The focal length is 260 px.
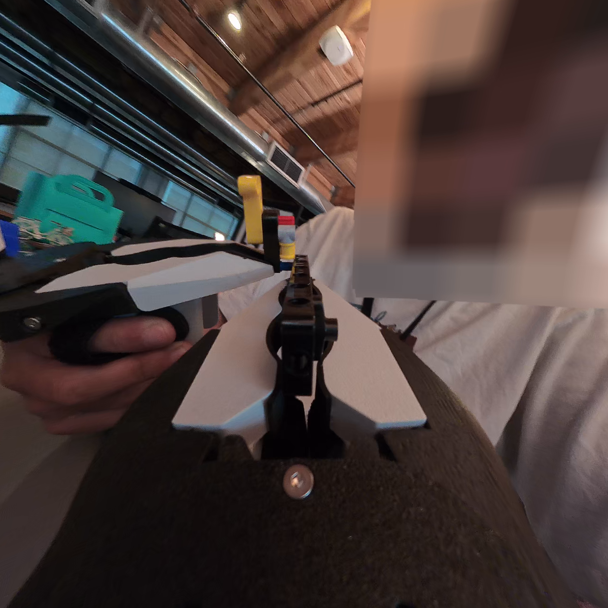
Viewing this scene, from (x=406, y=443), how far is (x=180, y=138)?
6255mm

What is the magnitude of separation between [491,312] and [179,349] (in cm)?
31.0

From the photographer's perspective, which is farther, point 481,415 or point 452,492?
point 481,415

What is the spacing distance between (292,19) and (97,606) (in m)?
3.814

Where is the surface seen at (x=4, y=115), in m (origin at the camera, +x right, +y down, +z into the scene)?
(-1.262, -0.795, 1.077)

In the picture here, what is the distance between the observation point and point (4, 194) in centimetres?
382.3

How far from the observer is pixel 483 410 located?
0.259 meters

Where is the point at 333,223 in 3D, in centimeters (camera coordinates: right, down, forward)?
(5.4, -14.7, 46.3)

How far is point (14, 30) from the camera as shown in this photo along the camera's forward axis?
345.8 cm

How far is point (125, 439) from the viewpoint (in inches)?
2.37

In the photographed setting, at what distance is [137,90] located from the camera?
13.955 ft

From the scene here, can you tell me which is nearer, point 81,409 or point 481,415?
point 81,409

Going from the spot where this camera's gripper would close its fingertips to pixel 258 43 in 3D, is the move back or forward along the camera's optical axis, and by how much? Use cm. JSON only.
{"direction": "forward", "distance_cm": 278.8}

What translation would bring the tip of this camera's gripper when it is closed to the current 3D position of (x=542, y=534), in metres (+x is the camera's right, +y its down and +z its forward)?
(0.214, 0.221, 0.076)

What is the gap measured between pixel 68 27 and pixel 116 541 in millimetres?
6150

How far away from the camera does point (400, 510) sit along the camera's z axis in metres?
0.046

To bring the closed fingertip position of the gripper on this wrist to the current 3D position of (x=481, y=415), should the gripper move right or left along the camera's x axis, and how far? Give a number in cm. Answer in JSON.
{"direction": "right", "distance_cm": 17.9}

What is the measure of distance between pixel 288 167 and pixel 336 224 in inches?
159.45

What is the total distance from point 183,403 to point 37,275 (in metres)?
0.118

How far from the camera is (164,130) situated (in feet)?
15.426

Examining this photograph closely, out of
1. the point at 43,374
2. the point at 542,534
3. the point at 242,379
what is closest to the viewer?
the point at 242,379

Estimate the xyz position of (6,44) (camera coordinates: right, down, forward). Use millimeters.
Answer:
(-4470, -3908, 3836)

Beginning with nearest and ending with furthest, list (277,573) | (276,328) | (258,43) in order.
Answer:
(277,573) < (276,328) < (258,43)

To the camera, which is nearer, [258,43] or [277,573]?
[277,573]

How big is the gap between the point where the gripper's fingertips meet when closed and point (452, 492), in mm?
119

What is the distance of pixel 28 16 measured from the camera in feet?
11.330

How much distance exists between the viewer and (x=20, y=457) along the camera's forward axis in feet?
0.574
